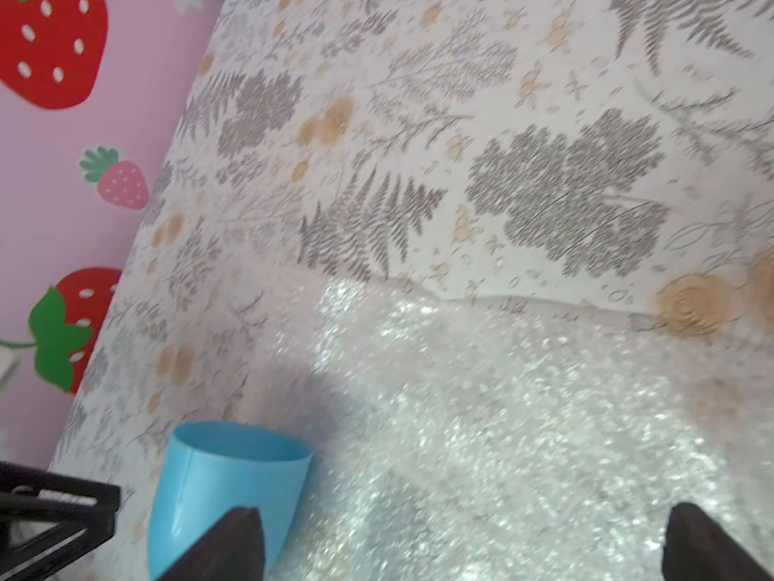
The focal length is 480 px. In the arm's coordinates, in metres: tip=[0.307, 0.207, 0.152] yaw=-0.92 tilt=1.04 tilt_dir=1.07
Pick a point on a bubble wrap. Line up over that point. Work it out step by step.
Bubble wrap: pixel (513, 431)
Spot straight below the gripper: (653, 524)
Gap right in the picture ≈ -0.064 m
Gap up in the picture ≈ 0.038 m
Picture right, in the arm's axes = (cos(yaw), sin(yaw)) = (cos(-0.92), sin(-0.92)) = (0.606, -0.796)
Picture up, in the arm's axes = (-sin(yaw), cos(yaw)) = (0.796, 0.606)
Move = gap right × picture right + gap up × picture up = -0.064 × (0.606, -0.796) + 0.038 × (0.796, 0.606) = (-0.009, 0.074) m
New position = tip + move = (0.307, 0.207) + (-0.009, 0.074) = (0.298, 0.281) m
Length of the move = √((-0.009)² + 0.074²) = 0.075 m
Lined up already (within 0.02 m)? 0.075 ≥ 0.02, so no
